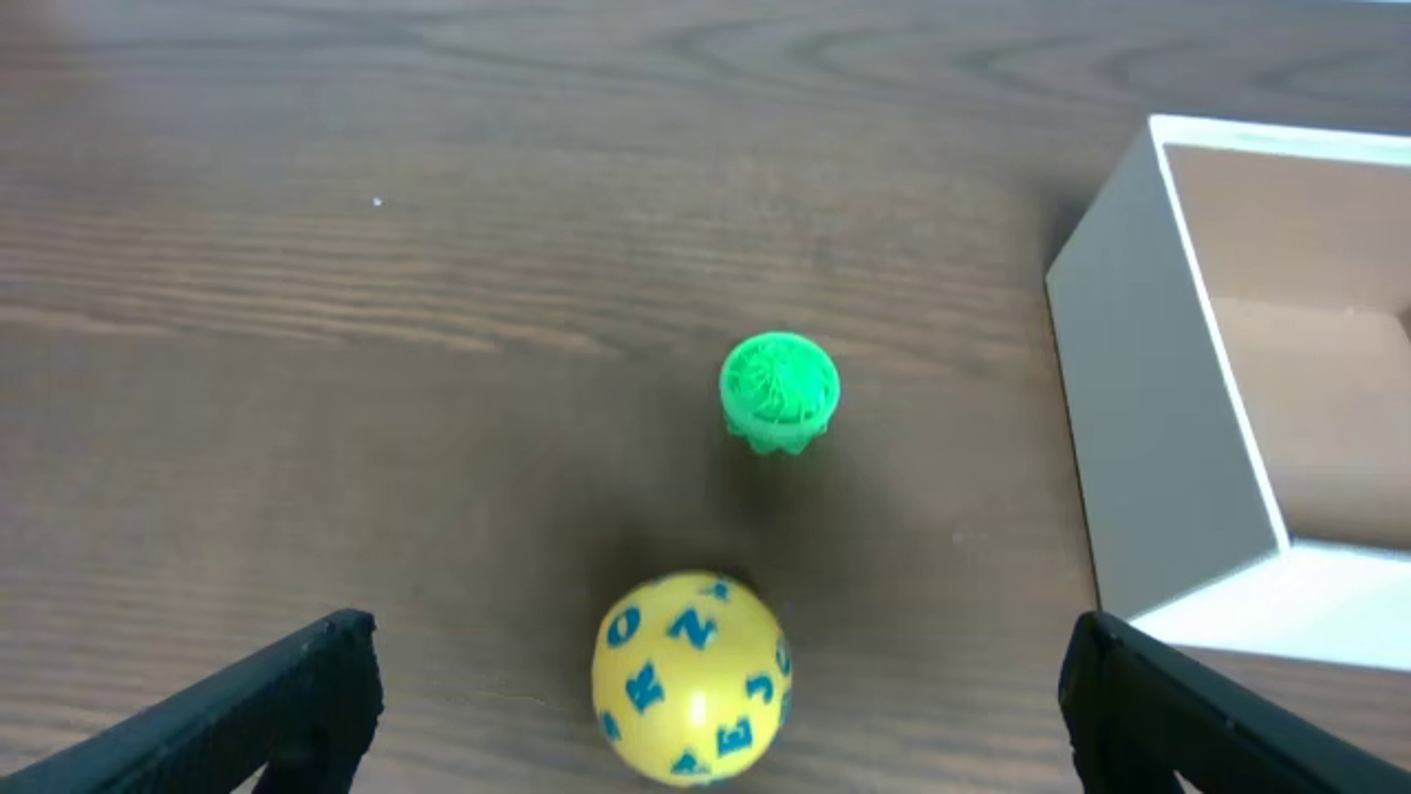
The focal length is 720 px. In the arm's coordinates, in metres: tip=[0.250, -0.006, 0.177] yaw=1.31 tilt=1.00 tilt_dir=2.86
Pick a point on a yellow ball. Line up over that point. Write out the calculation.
Yellow ball: at (693, 664)
Spot straight below the gripper: (690, 750)
Offset right in the image ≈ 0.000 m
Offset up in the image ≈ 0.023 m
Image right, in the arm's axes = (cos(yaw), sin(yaw)) = (cos(1.31), sin(1.31)) = (0.258, 0.966)
Image up, in the arm's axes = (-sin(yaw), cos(yaw)) = (-0.966, 0.258)
Move = offset right × image right + offset up × image up = 0.000 × (0.258, 0.966) + 0.023 × (-0.966, 0.258) = (-0.022, 0.006) m
New position = tip + move = (0.250, -0.006) + (-0.022, 0.006) = (0.228, 0.000) m
Distance to move = √((-0.022)² + 0.006²) = 0.023 m
Already lined up (within 0.02 m)? 0.023 ≥ 0.02, so no
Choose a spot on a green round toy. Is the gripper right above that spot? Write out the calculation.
Green round toy: at (777, 373)
Spot straight below the gripper: (690, 750)
Offset right in the image ≈ 0.034 m
Offset up in the image ≈ 0.150 m
Image right, in the arm's axes = (cos(yaw), sin(yaw)) = (cos(1.31), sin(1.31)) = (0.258, 0.966)
Image up, in the arm's axes = (-sin(yaw), cos(yaw)) = (-0.966, 0.258)
Move = offset right × image right + offset up × image up = 0.034 × (0.258, 0.966) + 0.150 × (-0.966, 0.258) = (-0.136, 0.072) m
New position = tip + move = (0.250, -0.006) + (-0.136, 0.072) = (0.114, 0.066) m
Distance to move = √((-0.136)² + 0.072²) = 0.154 m
Lined up (within 0.02 m)? 0.154 ≥ 0.02, so no
